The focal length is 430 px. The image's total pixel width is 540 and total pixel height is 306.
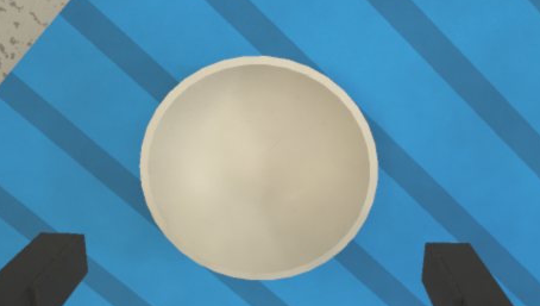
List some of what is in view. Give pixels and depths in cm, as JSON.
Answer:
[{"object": "bowl", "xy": [258, 168], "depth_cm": 19.8}]

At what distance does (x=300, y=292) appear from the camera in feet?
0.731

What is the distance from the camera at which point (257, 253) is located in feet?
0.631

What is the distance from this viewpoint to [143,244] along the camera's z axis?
21.8cm

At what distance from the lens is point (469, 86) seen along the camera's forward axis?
184 mm

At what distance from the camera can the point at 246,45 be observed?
0.602ft

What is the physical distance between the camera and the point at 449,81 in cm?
18.4

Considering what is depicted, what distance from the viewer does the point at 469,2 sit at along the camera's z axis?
0.172m
